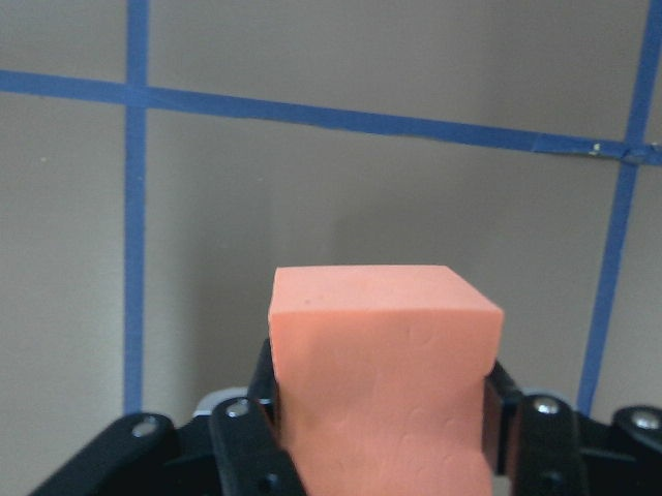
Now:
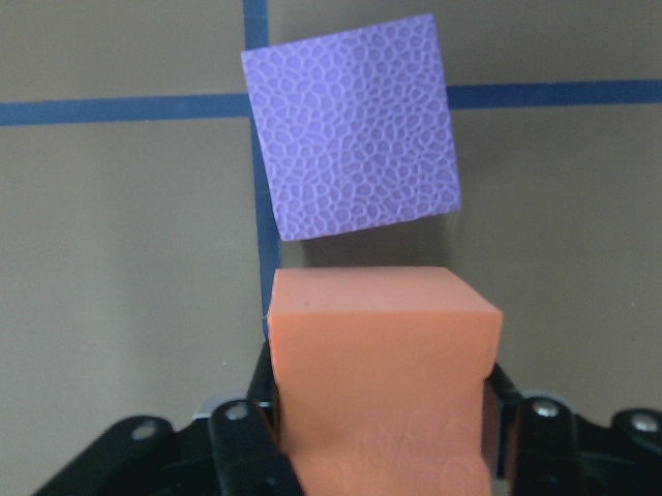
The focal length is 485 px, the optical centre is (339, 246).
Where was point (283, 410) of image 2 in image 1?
moved
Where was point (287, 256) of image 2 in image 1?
out of view
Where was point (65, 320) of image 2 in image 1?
out of view
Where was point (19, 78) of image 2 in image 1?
out of view
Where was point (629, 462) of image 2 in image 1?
on the gripper
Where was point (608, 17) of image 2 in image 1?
out of view
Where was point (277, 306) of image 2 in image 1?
moved
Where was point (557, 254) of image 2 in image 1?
out of view
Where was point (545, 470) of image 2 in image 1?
on the gripper
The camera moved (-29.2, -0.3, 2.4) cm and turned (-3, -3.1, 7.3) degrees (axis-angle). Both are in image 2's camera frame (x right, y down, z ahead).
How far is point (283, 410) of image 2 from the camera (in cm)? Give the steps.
In image 1: it moved, so can't triangulate
Depth by eye ≈ 12.7 cm
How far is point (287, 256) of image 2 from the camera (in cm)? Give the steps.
In image 1: out of view, so can't triangulate
Depth by eye ≈ 21.8 cm
